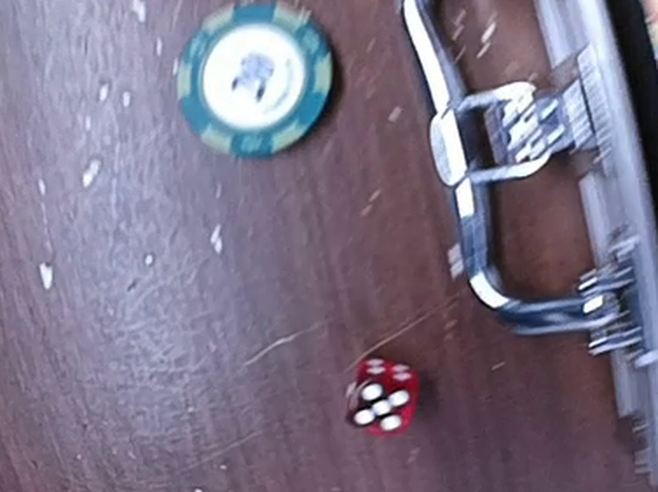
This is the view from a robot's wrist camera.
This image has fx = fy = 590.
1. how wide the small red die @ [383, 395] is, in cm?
1.8 cm
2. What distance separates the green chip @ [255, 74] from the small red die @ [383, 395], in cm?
8.8 cm
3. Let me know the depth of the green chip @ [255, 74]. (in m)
0.142 m
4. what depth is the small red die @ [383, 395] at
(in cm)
14.8 cm
